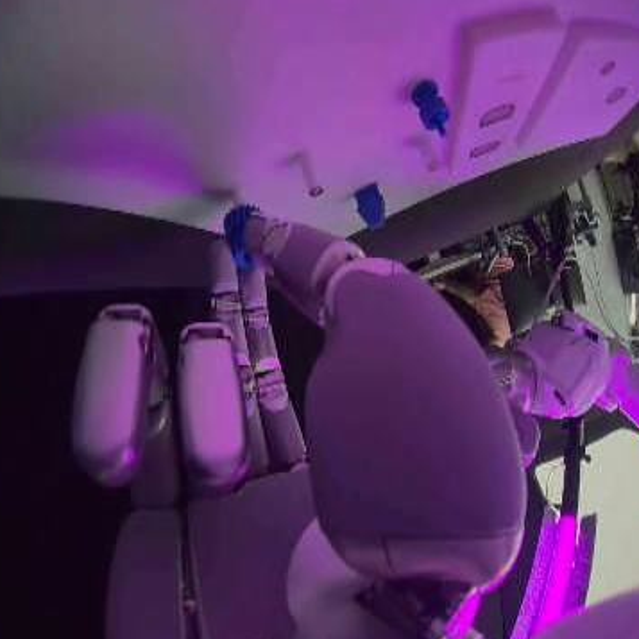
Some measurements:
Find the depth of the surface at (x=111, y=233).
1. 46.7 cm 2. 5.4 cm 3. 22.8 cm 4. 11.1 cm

4

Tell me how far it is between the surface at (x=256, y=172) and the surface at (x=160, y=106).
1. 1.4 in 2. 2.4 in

2

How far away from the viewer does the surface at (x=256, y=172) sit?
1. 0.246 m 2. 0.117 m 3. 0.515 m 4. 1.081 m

2

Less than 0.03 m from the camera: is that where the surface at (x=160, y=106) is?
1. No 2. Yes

1

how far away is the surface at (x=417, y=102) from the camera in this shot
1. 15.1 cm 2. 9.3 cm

2

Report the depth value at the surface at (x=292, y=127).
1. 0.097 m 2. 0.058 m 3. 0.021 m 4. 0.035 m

1

